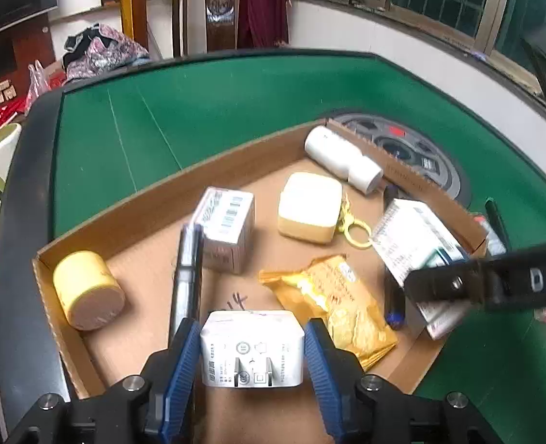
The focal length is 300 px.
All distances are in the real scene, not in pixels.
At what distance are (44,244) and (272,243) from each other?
0.620ft

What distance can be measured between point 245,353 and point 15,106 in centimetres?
202.6

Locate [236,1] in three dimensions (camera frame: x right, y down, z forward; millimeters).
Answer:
(-133, -944, 1001)

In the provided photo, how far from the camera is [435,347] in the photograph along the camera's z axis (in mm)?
147

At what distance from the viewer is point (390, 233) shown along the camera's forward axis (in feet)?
0.551

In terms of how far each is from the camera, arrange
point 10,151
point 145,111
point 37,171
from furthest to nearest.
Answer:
point 10,151 > point 145,111 > point 37,171

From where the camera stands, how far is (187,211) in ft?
0.770

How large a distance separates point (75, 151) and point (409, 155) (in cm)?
42.3

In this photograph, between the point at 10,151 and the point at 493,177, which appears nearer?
the point at 493,177

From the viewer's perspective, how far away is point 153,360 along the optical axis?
82 millimetres

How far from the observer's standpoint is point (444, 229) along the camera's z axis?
155 mm

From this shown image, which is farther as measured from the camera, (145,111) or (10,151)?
(10,151)

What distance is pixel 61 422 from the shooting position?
49mm

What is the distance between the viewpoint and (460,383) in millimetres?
161

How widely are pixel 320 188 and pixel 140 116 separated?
0.271m

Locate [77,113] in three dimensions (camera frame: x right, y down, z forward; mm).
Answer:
(-296, -176, 364)

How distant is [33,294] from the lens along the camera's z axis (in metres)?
0.161

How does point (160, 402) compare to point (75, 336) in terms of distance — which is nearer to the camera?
point (160, 402)

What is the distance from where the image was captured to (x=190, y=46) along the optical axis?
69.03 inches

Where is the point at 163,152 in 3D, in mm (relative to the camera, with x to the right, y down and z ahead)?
(-117, -77, 301)

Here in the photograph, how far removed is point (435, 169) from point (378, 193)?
135 mm

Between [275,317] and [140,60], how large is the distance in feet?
6.361

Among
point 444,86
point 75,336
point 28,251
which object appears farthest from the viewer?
point 444,86
